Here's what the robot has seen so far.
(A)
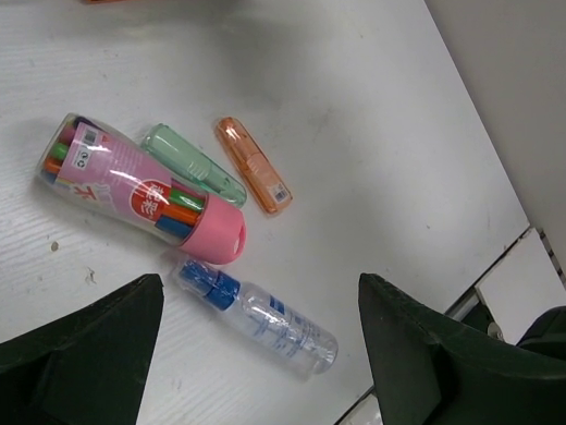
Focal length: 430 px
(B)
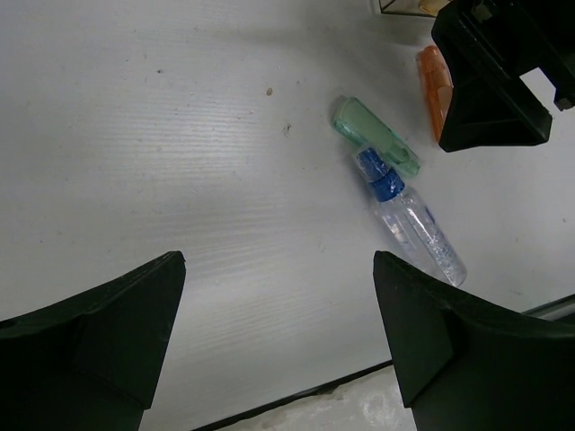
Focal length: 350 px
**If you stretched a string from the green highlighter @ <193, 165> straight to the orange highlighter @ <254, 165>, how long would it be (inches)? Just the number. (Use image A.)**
2.1

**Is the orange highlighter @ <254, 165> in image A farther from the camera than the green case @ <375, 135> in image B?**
Yes.

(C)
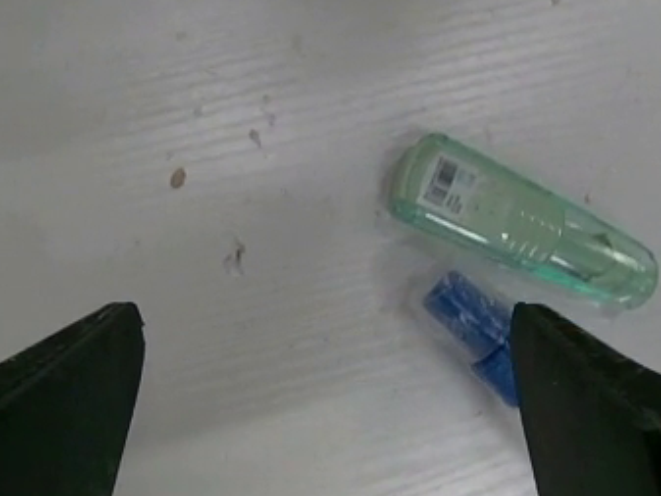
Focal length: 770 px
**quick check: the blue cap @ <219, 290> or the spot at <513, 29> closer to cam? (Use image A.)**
blue cap @ <219, 290>

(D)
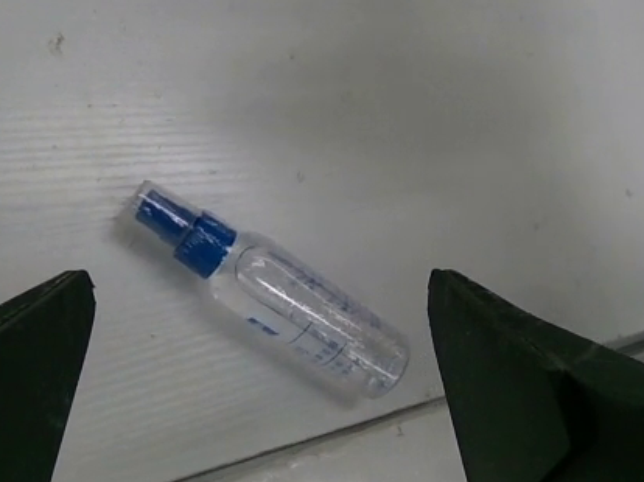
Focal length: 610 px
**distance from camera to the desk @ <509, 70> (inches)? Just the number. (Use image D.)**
14.4

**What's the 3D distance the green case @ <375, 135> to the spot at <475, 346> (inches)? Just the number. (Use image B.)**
8.4

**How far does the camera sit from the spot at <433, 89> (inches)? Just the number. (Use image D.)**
13.2

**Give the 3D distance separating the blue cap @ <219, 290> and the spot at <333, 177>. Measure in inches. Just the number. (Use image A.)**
6.9

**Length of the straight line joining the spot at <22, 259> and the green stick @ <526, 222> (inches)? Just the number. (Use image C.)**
5.5

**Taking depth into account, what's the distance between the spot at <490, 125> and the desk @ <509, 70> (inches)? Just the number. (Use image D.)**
1.7

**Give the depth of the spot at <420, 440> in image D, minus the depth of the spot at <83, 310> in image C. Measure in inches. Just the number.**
3.2

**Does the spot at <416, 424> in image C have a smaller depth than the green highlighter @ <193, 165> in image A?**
Yes.

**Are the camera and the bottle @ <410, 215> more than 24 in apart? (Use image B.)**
No.

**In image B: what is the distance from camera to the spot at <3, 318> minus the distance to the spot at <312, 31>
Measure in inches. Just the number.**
-3.3

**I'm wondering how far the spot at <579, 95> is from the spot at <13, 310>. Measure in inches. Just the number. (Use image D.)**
14.7

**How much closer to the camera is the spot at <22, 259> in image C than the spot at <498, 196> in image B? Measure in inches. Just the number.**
5.3

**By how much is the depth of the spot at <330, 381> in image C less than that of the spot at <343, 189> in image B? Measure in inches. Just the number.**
1.7

